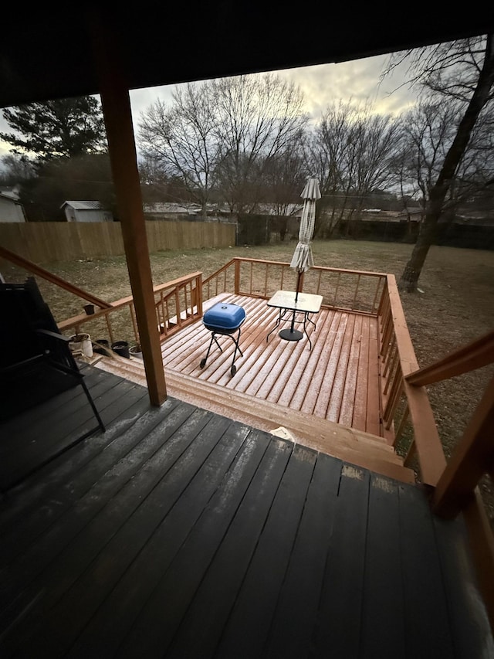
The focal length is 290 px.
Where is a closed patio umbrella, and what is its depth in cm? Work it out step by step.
Pixel: (306, 231)
Edge pixels: (296, 299), (313, 178)
Apparent size = sqrt((313 - 296)^2 + (299 - 178)^2) = 122 px
Actual size ≈ 169.0 cm
Depth = focal length * actual size / apparent size = 290 * 169.0 / 122 = 401.7 cm
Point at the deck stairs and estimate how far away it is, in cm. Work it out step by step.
Pixel: (272, 419)
Edge pixels: (96, 357), (414, 473)
Apparent size = sqrt((414 - 96)^2 + (473 - 357)^2) = 338 px
Actual size ≈ 288.5 cm
Depth = focal length * actual size / apparent size = 290 * 288.5 / 338 = 247.5 cm
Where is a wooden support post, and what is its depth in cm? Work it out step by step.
Pixel: (129, 201)
Edge pixels: (101, 15), (157, 405)
Apparent size = sqrt((157 - 101)^2 + (405 - 15)^2) = 394 px
Actual size ≈ 242.2 cm
Depth = focal length * actual size / apparent size = 290 * 242.2 / 394 = 178.3 cm
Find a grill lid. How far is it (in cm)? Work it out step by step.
Pixel: (224, 317)
Edge pixels: (202, 319), (245, 314)
Apparent size = sqrt((245 - 202)^2 + (319 - 314)^2) = 43 px
Actual size ≈ 49.5 cm
Depth = focal length * actual size / apparent size = 290 * 49.5 / 43 = 333.8 cm
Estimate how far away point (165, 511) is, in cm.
169.0
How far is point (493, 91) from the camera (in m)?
2.22
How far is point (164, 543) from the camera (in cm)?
157.6
